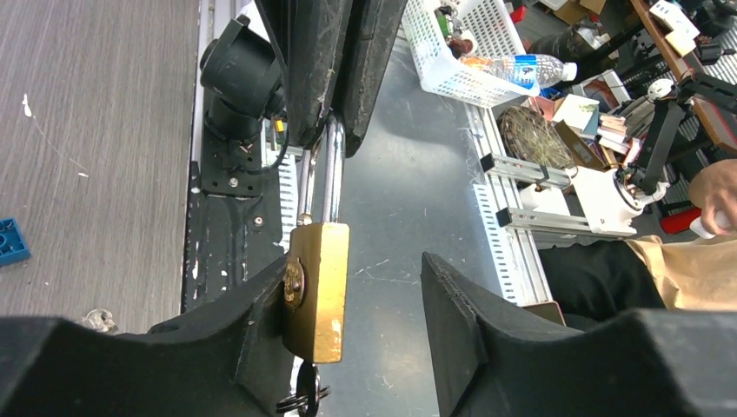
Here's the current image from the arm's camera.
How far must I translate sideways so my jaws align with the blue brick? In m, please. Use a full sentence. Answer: Taken left-right from the claw, the blue brick is located 0.296 metres left.
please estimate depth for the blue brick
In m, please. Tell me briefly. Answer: The blue brick sits 0.314 metres from the camera.
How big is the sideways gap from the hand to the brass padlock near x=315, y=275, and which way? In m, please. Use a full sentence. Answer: In the left-right direction, the brass padlock is displaced from the claw by 0.009 metres left.
